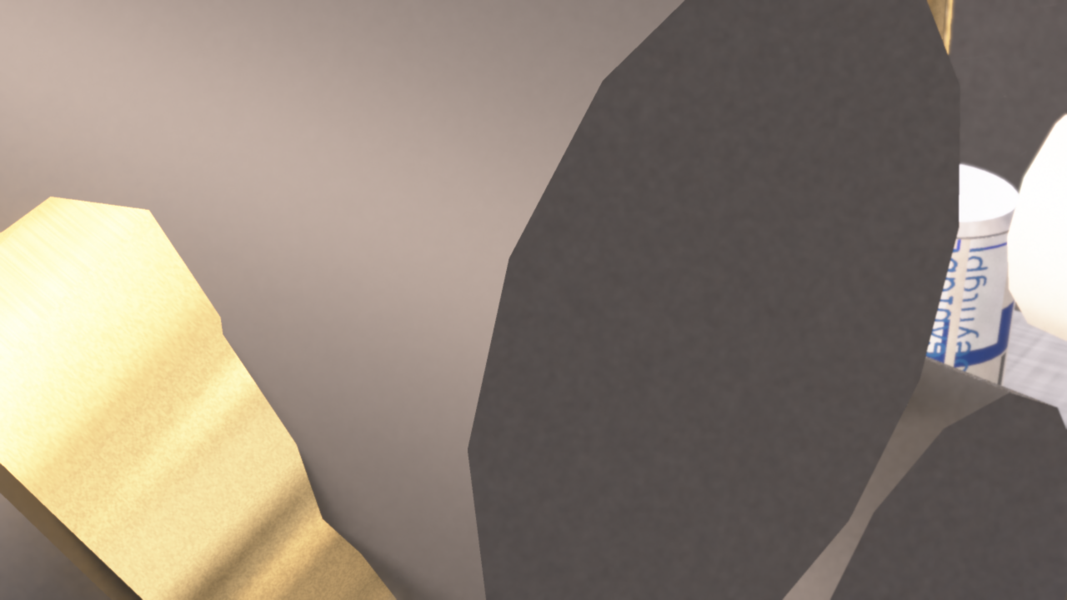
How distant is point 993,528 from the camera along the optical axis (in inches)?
21.29

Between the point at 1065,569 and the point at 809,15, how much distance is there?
0.27m

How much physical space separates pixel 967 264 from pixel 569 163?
1.959ft

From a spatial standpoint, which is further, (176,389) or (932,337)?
(932,337)

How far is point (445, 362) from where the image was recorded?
316mm

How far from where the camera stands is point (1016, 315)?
1.12 m

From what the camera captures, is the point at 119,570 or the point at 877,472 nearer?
the point at 119,570

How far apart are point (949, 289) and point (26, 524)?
23.24 inches

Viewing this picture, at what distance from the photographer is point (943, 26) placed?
497mm

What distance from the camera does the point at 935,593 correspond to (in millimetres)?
530

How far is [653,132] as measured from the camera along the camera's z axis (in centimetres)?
32.3

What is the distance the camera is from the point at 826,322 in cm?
37.0

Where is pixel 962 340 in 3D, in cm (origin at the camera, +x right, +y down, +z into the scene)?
(14.9, 1.4, 90.4)

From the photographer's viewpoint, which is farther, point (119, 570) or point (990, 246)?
point (990, 246)

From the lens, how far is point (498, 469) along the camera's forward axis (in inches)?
12.61

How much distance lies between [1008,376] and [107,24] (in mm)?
754

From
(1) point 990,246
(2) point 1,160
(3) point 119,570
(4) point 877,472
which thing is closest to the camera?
(3) point 119,570

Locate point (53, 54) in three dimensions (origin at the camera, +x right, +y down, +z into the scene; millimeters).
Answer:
(-66, -34, 359)

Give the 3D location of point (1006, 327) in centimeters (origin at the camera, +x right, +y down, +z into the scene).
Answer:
(16.7, 1.0, 91.7)

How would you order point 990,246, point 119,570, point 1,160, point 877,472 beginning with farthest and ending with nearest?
point 990,246, point 877,472, point 1,160, point 119,570

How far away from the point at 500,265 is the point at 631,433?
4.1 centimetres

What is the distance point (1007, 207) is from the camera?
2.960ft

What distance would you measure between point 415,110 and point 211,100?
0.03 metres
